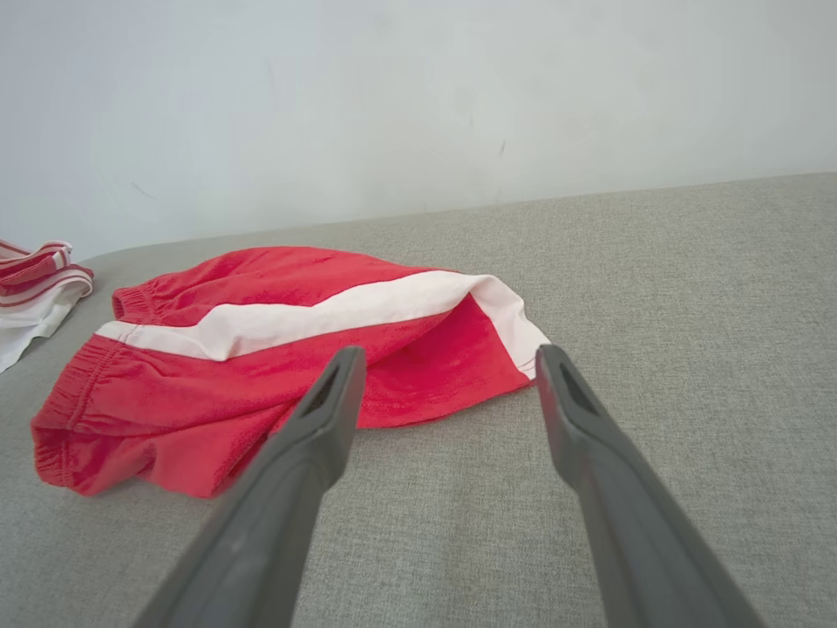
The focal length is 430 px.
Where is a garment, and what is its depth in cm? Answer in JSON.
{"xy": [187, 380], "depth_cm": 21.1}
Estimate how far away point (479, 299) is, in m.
0.25
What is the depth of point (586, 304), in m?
0.26
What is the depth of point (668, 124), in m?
0.47
